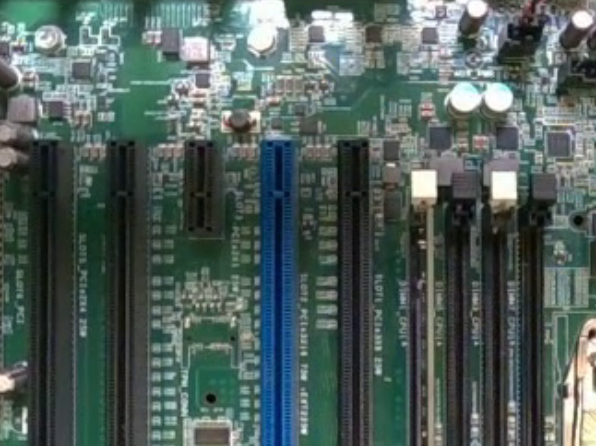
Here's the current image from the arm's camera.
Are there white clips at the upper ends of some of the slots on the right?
Yes, some of the slots on the right have white clips at their upper ends.
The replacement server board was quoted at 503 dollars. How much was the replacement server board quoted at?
The replacement server board was quoted at 503 dollars.
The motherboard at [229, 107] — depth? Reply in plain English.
In camera coordinates, the motherboard at [229, 107] has a depth of 211 mm.
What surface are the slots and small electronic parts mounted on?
A green circuit board
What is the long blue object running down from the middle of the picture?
It is an expansion card slot.
